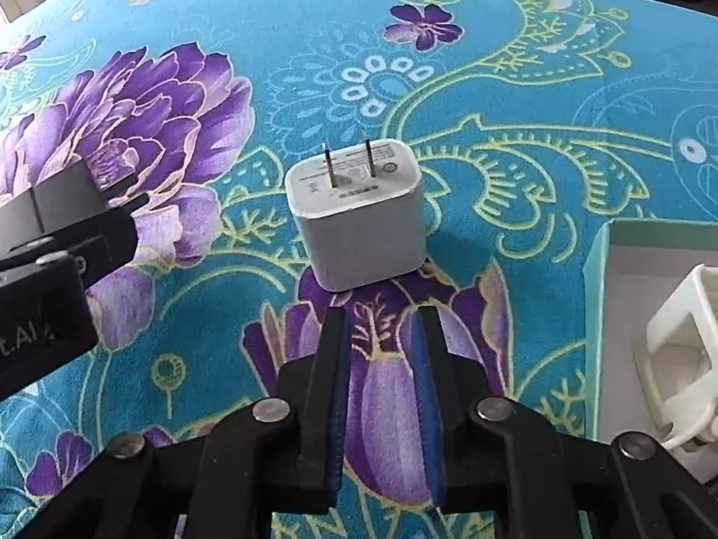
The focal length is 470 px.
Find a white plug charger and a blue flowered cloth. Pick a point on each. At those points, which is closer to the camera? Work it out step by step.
White plug charger: at (356, 215), depth ≈ 13.3 cm
Blue flowered cloth: at (532, 73), depth ≈ 21.6 cm
Depths: 13.3 < 21.6
Closer to the camera: white plug charger
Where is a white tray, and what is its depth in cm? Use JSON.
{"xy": [616, 287], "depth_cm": 14.8}
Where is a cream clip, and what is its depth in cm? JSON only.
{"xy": [711, 349], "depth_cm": 8.8}
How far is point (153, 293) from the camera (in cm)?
16.6
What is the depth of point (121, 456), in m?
0.06
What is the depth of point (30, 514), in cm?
10.7
